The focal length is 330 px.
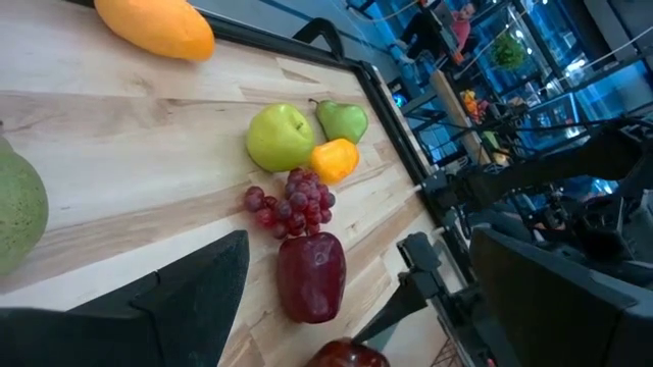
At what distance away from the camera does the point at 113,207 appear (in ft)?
0.792

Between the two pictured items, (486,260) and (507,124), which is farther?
(507,124)

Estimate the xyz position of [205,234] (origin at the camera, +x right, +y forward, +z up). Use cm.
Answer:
(-10.9, 29.1, -4.2)

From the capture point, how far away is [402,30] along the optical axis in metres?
4.050

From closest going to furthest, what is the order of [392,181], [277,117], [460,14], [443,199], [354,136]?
[277,117] → [354,136] → [392,181] → [443,199] → [460,14]

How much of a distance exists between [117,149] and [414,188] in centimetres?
60.3

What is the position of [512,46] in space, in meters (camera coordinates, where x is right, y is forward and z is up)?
(1.202, 2.149, 0.924)

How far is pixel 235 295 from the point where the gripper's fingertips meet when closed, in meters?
0.042

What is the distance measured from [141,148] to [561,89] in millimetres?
4692

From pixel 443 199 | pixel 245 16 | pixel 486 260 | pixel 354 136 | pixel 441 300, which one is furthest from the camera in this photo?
pixel 245 16

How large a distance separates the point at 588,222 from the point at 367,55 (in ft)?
12.140

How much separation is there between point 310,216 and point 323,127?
8.90 inches

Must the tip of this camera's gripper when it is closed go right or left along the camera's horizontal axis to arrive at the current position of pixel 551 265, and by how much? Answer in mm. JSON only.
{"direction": "right", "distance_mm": 41}

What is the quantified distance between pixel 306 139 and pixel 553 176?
438 millimetres

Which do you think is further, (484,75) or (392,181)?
(484,75)

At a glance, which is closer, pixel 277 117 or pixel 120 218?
pixel 120 218

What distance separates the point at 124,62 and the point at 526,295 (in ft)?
1.166

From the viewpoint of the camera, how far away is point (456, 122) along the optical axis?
6.143 feet

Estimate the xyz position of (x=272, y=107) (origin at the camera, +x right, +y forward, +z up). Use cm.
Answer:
(-6.3, 36.9, 8.9)

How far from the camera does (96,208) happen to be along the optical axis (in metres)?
0.232

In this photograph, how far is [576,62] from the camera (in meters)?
3.732

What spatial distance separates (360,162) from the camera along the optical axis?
1.945 feet

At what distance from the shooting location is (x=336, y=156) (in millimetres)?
446

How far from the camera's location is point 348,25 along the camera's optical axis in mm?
3622

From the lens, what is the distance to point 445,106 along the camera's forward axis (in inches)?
75.12

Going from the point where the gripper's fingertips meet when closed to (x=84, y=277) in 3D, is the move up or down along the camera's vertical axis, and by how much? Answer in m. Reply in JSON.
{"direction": "down", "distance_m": 0.039}

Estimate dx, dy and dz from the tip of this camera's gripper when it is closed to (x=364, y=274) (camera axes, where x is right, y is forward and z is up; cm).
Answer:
(3.8, 34.0, -10.0)
